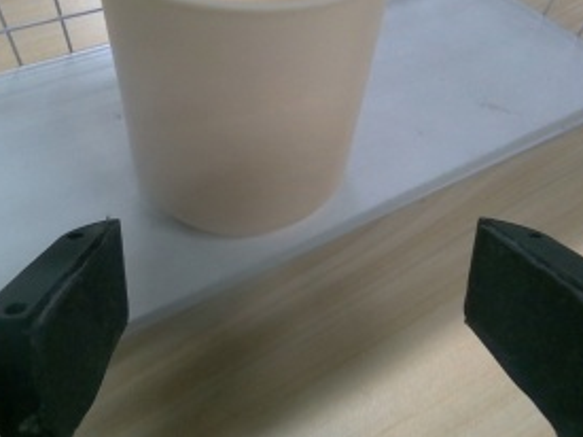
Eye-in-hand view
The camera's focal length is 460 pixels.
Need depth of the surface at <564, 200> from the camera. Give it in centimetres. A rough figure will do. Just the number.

22

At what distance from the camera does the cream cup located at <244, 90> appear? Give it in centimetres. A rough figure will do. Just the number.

12

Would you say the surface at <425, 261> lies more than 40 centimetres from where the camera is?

no

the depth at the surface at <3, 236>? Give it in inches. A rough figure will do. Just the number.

6

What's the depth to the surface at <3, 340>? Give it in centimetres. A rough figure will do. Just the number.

6

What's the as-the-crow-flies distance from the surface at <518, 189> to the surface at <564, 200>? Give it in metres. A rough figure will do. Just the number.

0.02

